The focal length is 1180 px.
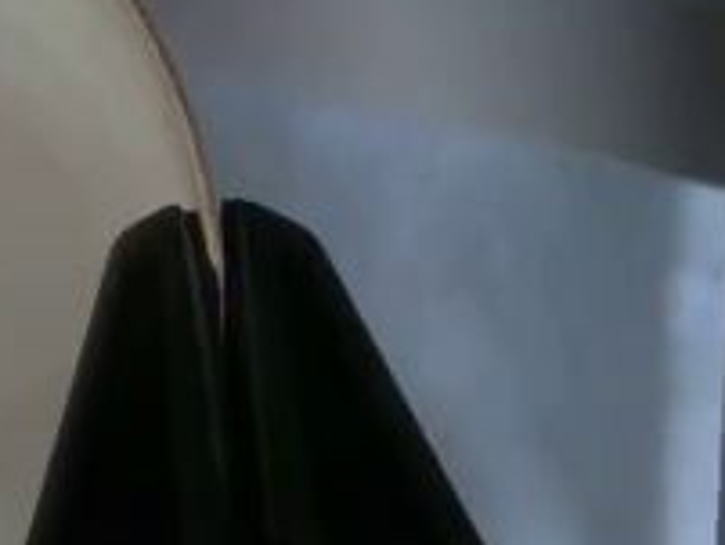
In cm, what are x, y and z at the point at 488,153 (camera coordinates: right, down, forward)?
(7.5, -7.5, 77.2)

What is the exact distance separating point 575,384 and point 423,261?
117 mm

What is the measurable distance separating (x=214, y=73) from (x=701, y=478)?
37.6 cm

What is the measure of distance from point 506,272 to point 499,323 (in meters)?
0.032

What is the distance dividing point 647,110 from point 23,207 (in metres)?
0.540

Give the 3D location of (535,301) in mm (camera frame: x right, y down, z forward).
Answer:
(102, 18, 763)

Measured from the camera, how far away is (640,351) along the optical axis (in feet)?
2.492

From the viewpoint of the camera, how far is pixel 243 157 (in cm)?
77.2

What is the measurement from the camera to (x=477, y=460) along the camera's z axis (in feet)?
2.469

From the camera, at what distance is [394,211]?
2.524ft

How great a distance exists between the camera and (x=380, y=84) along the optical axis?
2.141 ft

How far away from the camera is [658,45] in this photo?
25.44 inches

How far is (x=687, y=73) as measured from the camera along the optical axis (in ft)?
2.117

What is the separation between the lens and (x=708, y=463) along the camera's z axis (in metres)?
0.752

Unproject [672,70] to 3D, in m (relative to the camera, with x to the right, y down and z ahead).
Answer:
(0.154, -0.104, 0.646)

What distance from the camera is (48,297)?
145 mm
